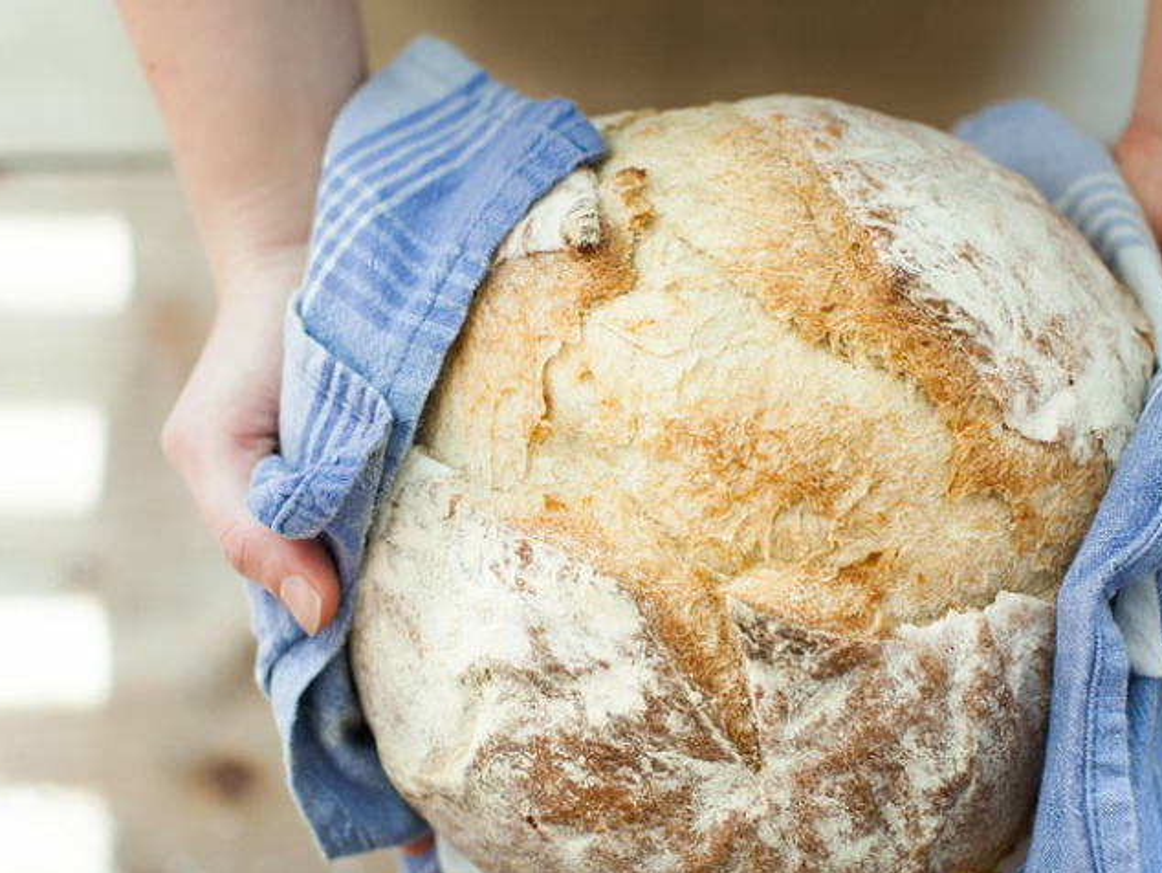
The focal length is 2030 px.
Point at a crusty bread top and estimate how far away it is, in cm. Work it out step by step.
Position in the image: (801, 378)
Edges: (433, 400), (1148, 367)
Size in the image = √((1148 − 433)² + (400 − 367)²) = 716 px
Actual size ≈ 23.5 cm
Depth = focal length × actual size ÷ size in the image = 2030 × 23.5 ÷ 716 = 66.6 cm
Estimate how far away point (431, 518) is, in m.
0.683
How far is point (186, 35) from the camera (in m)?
0.777
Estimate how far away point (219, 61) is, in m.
0.779
